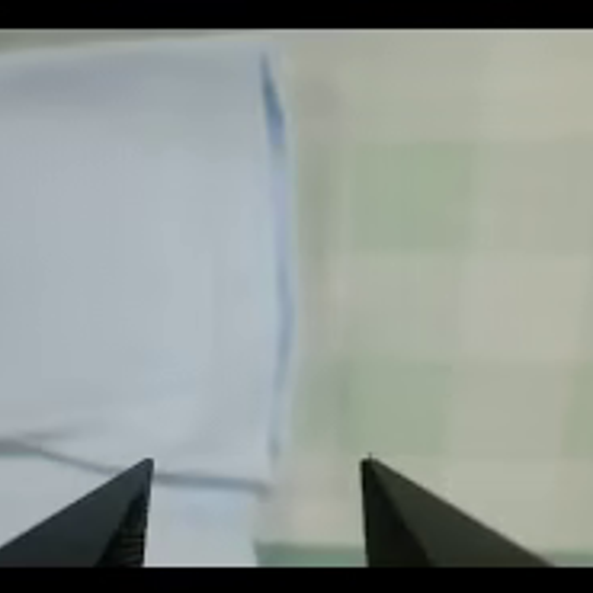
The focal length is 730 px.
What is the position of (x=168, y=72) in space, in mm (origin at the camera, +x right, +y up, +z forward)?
(-42, 73, 241)

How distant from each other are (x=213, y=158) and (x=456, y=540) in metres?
0.15

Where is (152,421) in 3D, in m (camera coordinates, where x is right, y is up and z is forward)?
(-0.053, -0.046, 0.267)

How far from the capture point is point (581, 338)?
25.1 centimetres

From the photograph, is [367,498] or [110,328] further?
[110,328]

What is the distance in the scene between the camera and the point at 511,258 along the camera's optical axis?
0.806 feet

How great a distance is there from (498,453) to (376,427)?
0.04 meters

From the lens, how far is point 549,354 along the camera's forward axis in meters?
0.25

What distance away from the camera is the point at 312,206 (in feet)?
0.81

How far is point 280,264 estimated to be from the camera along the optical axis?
9.89 inches

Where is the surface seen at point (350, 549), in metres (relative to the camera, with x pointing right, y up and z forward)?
(0.021, -0.096, 0.274)

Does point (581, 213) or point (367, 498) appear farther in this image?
point (581, 213)

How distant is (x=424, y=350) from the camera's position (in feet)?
0.83

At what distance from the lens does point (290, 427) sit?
0.866 feet

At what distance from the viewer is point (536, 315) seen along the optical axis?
250 millimetres

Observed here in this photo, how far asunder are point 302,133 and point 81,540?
0.494ft

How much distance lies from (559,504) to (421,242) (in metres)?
0.11

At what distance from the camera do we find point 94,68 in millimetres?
242

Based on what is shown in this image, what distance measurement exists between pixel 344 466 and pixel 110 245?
0.12m

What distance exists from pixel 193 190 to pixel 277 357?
64 mm
